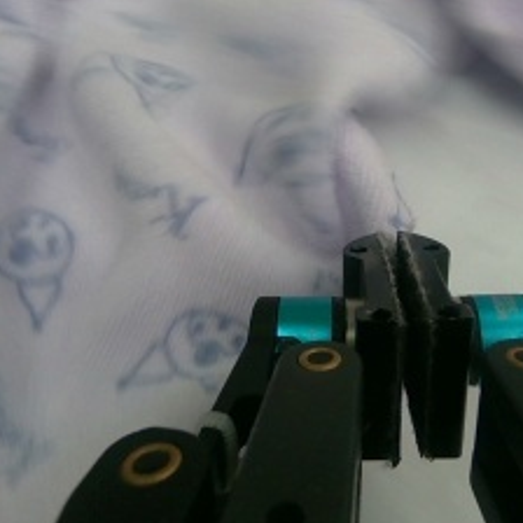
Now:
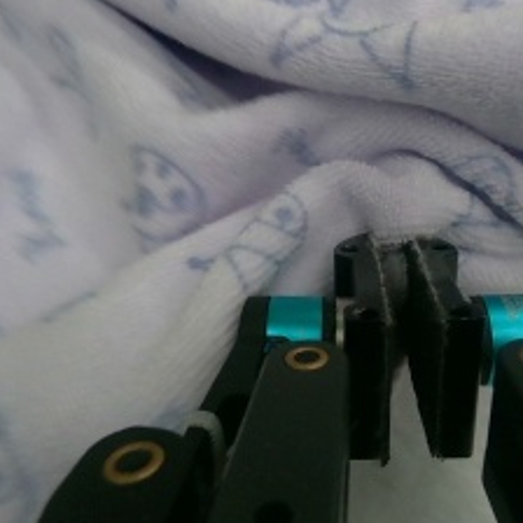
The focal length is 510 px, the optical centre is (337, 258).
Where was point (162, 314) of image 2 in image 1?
hidden
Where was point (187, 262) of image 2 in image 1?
hidden
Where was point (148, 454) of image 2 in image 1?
on the gripper
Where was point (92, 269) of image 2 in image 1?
hidden
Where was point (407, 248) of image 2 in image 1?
on the gripper
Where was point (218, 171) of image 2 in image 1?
hidden
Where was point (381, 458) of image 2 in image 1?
on the gripper
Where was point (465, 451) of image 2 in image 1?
on the gripper
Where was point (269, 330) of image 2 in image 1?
on the gripper
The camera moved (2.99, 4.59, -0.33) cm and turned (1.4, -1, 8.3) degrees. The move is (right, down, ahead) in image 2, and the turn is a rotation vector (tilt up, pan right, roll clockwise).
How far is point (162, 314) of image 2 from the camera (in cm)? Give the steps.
Same point in image 1: hidden, so can't triangulate
Depth: about 9.2 cm
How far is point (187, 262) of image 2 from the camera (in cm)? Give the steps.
Same point in image 1: hidden, so can't triangulate
Depth: about 9.6 cm
